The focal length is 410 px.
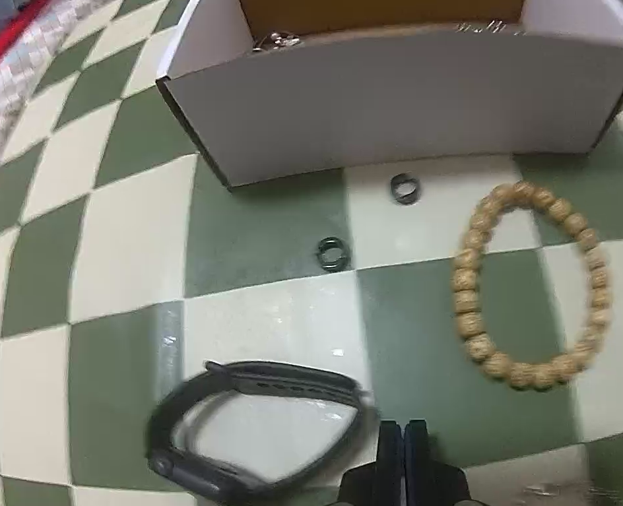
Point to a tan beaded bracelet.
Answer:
[530, 287]

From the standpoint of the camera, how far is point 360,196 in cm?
17.2

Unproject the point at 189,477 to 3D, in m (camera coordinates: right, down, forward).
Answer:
(-0.041, 0.066, 0.108)

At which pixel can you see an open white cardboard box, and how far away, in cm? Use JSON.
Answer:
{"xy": [408, 102], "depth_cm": 14.3}

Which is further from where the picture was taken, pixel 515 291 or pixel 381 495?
pixel 515 291

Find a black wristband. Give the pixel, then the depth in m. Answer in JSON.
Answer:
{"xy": [257, 432], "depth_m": 0.140}

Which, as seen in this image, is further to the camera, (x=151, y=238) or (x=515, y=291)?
(x=151, y=238)

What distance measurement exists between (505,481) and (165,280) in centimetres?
16.3

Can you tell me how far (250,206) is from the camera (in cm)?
18.2

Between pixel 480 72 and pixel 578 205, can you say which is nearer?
pixel 480 72

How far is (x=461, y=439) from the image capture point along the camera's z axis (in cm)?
12.2

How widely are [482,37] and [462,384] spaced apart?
0.121 meters

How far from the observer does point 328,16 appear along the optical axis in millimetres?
220

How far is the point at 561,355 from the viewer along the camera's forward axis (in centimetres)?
12.3

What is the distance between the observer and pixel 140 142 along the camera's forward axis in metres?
0.224

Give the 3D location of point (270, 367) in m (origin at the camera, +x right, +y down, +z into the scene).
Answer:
(-0.015, 0.038, 0.133)

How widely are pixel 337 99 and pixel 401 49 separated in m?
0.031

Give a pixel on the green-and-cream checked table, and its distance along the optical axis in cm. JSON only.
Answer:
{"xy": [263, 326], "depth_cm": 15.7}

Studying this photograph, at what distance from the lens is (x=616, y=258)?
135 millimetres

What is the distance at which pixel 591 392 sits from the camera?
0.383 ft

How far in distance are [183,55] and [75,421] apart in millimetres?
166
